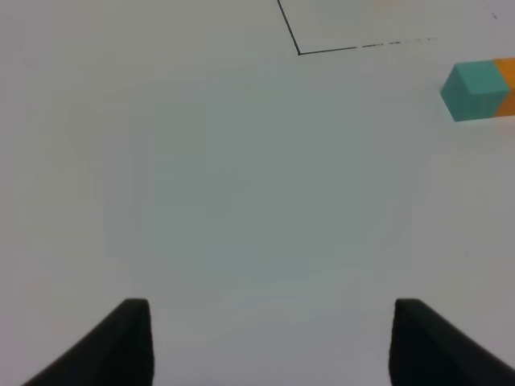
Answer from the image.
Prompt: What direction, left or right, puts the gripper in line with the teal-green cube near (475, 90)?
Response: right

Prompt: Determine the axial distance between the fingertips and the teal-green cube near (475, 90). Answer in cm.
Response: approx. 36 cm

